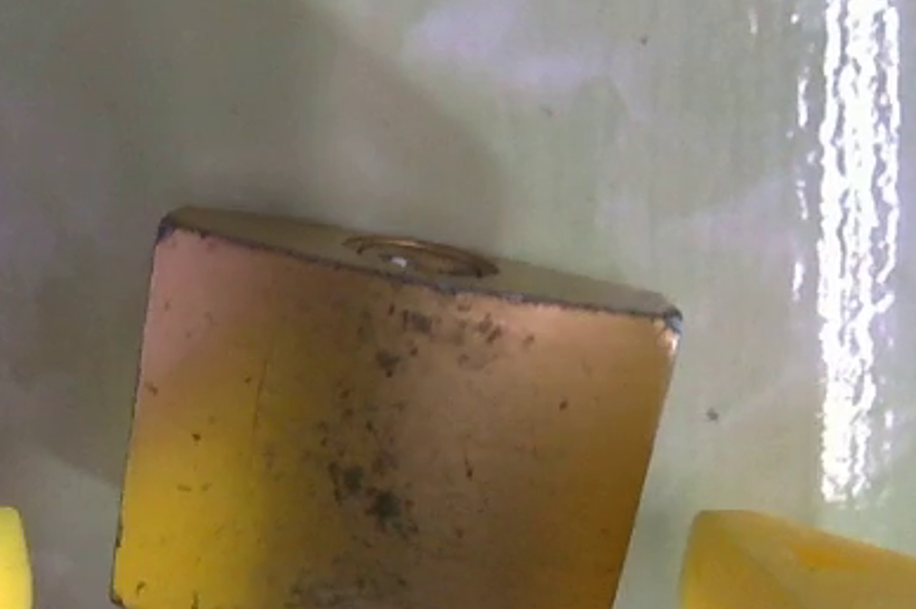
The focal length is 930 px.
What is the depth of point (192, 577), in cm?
8.6
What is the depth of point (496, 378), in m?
0.078
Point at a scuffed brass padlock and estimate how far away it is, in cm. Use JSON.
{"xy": [393, 444], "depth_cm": 8.0}
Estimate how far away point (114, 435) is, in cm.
10.2
